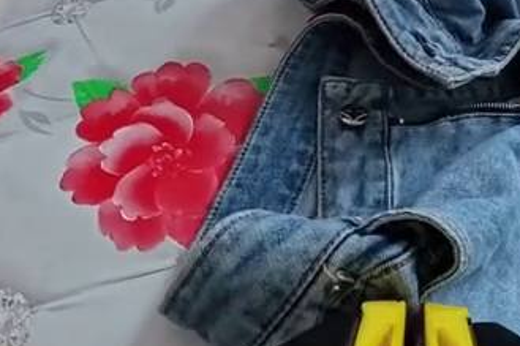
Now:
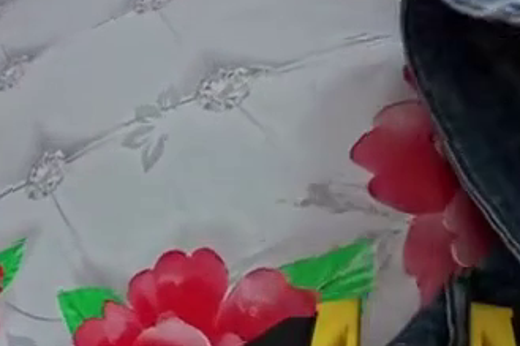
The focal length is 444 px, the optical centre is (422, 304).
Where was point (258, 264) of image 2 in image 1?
[234, 75]
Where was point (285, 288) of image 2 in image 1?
[253, 91]
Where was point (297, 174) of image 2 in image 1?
[270, 28]
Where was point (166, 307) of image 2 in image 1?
[161, 94]
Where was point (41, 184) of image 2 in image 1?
[66, 15]
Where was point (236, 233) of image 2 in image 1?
[221, 57]
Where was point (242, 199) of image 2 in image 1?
[229, 38]
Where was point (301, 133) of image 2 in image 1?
[275, 7]
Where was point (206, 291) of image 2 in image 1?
[193, 87]
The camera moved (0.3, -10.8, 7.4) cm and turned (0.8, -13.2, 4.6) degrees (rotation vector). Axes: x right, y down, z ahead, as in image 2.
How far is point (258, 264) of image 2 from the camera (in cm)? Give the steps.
Same point in image 1: (234, 75)
Lens distortion: too large to triangulate
Depth ≈ 17.8 cm
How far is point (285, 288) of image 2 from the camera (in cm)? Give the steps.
Same point in image 1: (253, 91)
Lens distortion: too large to triangulate
Depth ≈ 17.6 cm
